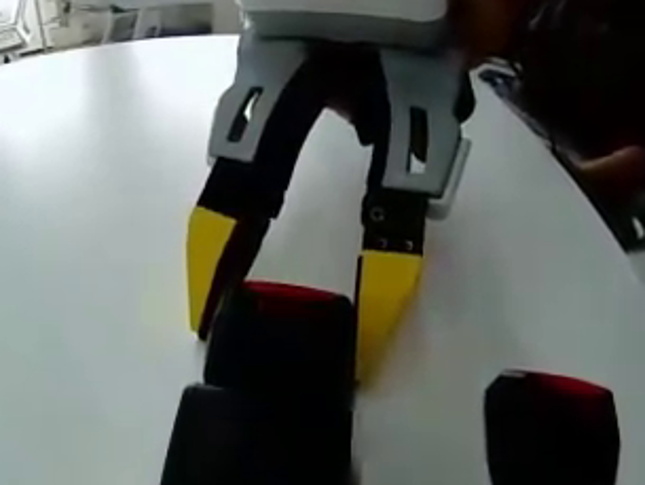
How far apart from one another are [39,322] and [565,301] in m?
0.273

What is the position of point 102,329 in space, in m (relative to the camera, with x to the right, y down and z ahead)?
(-0.094, 0.035, 0.174)

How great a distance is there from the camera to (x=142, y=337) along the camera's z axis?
17.2cm

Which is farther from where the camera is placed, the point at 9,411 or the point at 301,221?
the point at 301,221

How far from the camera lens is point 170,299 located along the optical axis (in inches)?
7.52

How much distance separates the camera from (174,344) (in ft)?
0.564

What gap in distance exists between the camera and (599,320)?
0.729 ft

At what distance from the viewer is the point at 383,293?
0.151 metres

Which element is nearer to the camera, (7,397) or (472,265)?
(7,397)

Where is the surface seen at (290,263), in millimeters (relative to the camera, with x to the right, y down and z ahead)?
(-15, 10, 219)

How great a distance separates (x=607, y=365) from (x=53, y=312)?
0.278 m

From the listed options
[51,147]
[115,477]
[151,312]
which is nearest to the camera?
[115,477]

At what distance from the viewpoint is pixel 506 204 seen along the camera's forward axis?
30.0cm

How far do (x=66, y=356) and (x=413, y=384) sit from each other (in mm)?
144

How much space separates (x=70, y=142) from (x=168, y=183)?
12.6cm

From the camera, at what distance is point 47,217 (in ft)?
0.779

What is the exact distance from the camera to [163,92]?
0.416 meters

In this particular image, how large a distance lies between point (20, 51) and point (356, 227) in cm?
422.8

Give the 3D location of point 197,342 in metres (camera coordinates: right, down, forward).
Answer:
(-0.051, 0.040, 0.174)

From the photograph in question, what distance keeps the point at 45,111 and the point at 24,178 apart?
159 millimetres

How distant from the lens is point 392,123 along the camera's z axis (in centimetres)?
16.2

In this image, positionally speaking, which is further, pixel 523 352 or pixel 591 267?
pixel 591 267

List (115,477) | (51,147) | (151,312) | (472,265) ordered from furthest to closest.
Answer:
(51,147) → (472,265) → (151,312) → (115,477)
